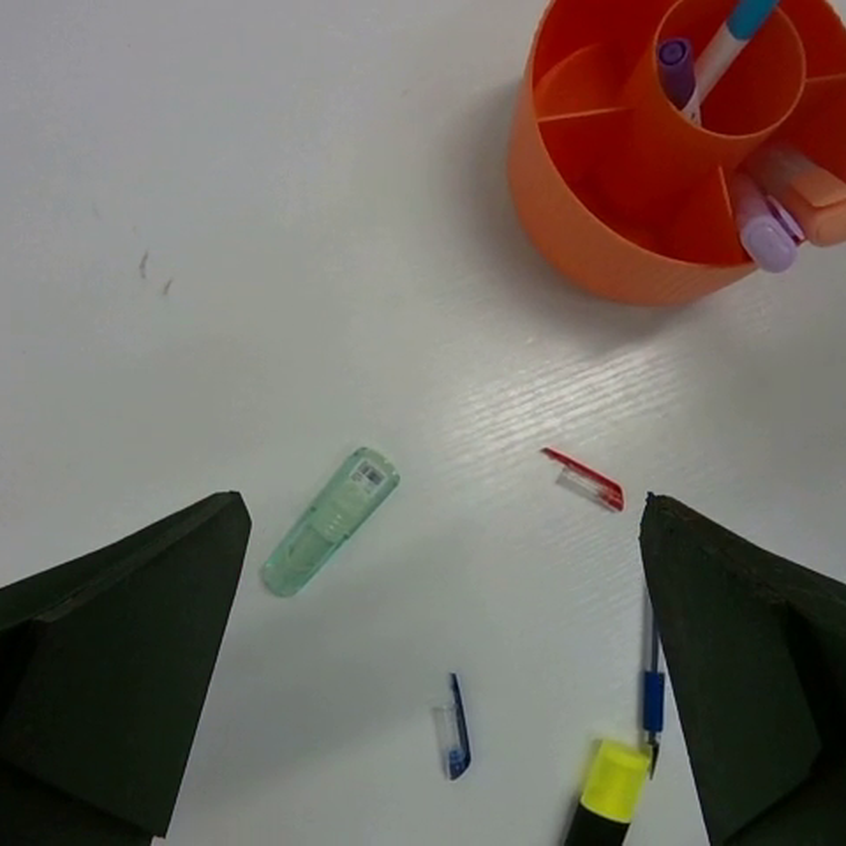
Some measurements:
[request] If the arm must approach the blue cap at (453, 727) from the side without crossing over the red cap at (582, 480) in the image, should it come from the right or left?
[reply] left
[request] Which side of the blue pen at (653, 690) would you tap to send it toward the middle of the picture, left or right?
[reply] right
[request] If the lilac marker at (767, 230) were nudged toward the picture's centre line, which way would it travel, left or right?
[reply] left
[request] If the green marker at (328, 520)'s image x-coordinate (increasing rightward) were mistakenly reported using the orange marker at (815, 196)'s, would the value be too large or too small?
[reply] too large
[request] If the aim is to nudge the green marker at (328, 520) so it ends up further from the red cap at (582, 480), should the gripper contact the green marker at (328, 520) on its left or right side from the camera's perspective?
[reply] right
[request] Of the two upright gridlines in a rule-of-thirds overlay, which one, right or left, is more distant from the lilac marker at (767, 230)?
[reply] left
